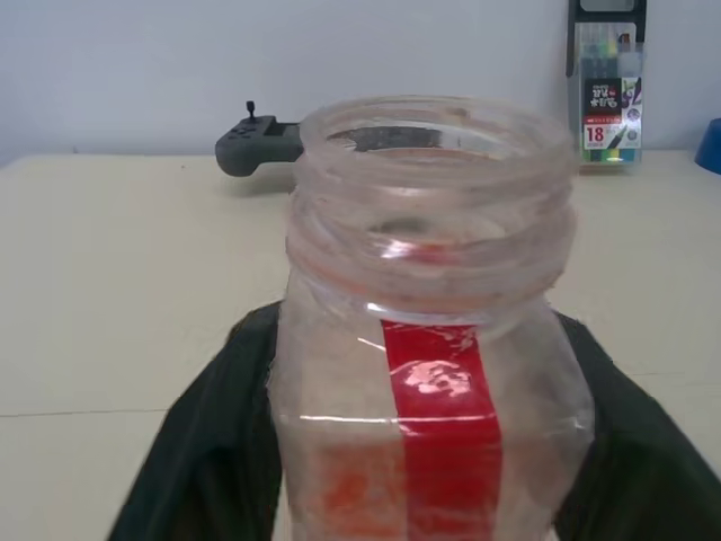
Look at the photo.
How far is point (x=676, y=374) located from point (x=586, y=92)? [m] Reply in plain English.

The distance from point (x=676, y=374) to point (x=586, y=92) is 0.363 m.

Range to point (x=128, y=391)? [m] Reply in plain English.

The estimated depth of point (x=128, y=391) from the camera is 0.228 m.

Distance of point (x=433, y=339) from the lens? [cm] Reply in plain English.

Looking through the camera, point (x=433, y=339) is about 6.7 cm away.

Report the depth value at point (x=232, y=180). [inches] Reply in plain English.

The estimated depth of point (x=232, y=180) from the camera is 18.6 in.

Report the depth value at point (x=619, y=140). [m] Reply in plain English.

Point (x=619, y=140) has a depth from the camera of 0.487 m.

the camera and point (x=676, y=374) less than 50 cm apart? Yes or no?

yes

